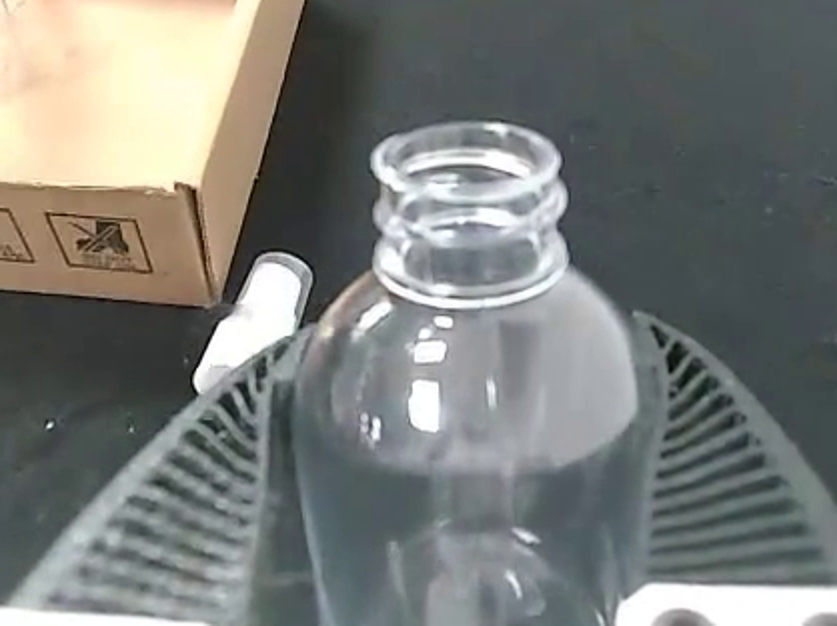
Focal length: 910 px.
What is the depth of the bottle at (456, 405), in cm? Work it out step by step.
Real span ≈ 4.0 cm
Edges: (295, 405), (643, 405)
Span in pixels = 643 - 295 = 348 px
Depth = focal length × real span / span in pixels = 910 × 4.0 / 348 = 10.5 cm
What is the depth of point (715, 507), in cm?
9.2
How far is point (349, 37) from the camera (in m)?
0.320
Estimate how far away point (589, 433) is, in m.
0.098
